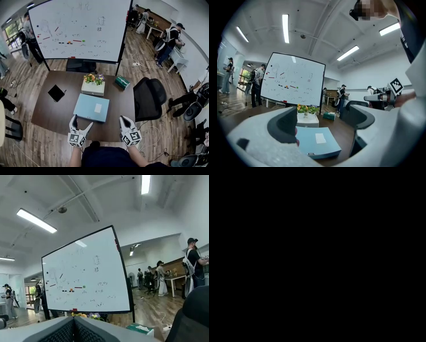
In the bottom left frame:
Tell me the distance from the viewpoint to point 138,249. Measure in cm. Looks like 561.6 centimeters.
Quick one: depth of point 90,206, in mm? I'd estimate 2708 millimeters.
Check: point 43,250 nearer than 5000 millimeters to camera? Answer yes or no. yes
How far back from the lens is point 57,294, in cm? Close to 101.7 centimeters.
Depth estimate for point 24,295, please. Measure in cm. The camera is 346.5 centimeters from point 24,295.
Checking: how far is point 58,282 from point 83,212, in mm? About 2897 millimeters apart.
